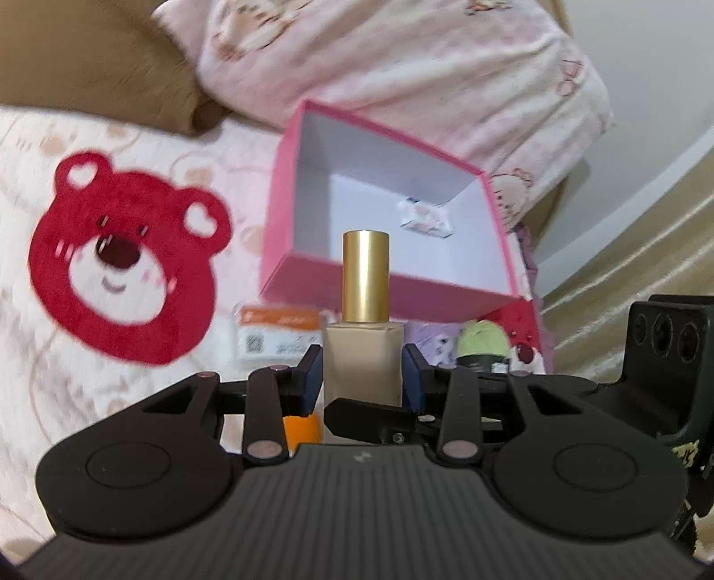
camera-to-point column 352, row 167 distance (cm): 44.0
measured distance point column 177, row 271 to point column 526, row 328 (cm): 51.6
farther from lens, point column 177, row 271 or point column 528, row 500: point column 177, row 271
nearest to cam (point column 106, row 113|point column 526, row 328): point column 106, row 113
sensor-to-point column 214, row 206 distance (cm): 34.8
